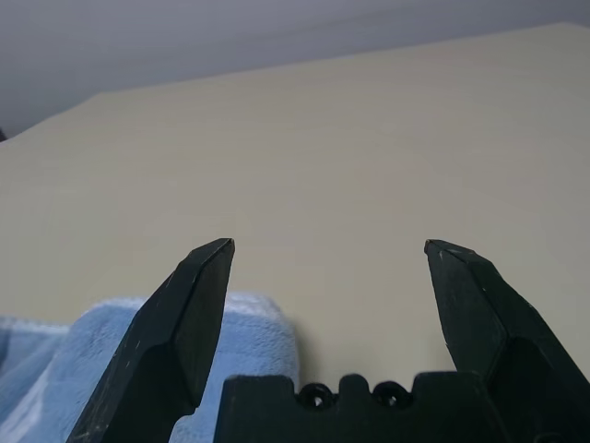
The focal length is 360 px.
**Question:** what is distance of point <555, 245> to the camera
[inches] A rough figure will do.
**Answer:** about 9 in

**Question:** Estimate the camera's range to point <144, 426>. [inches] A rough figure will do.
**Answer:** about 3 in

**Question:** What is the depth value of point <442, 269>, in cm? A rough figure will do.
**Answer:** about 11 cm

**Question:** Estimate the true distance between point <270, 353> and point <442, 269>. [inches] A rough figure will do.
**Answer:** about 4 in

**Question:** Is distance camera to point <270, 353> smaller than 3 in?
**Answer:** no

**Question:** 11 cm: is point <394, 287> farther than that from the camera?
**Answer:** yes

